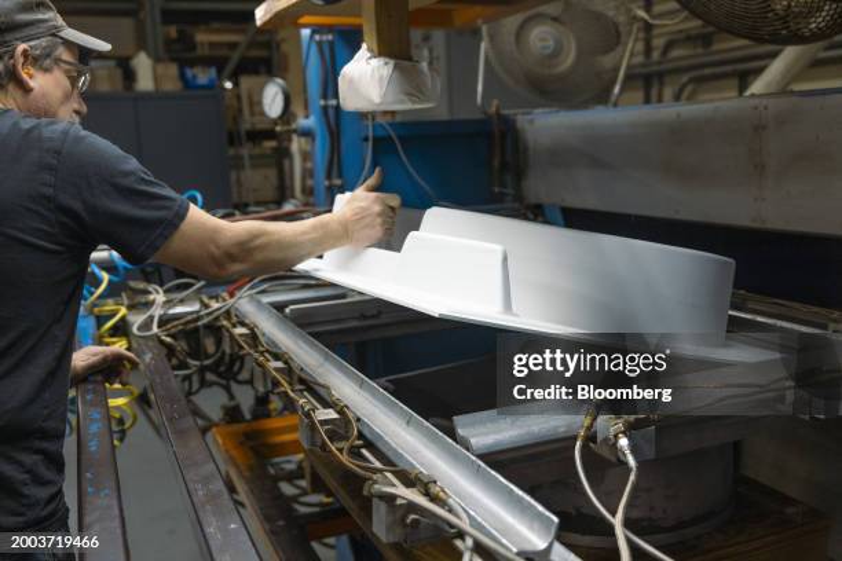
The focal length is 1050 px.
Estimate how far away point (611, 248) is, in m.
2.078
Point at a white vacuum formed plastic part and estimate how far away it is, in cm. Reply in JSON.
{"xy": [538, 279], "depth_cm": 216.0}
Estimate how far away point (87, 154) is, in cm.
191.0
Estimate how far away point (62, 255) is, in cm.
195.5
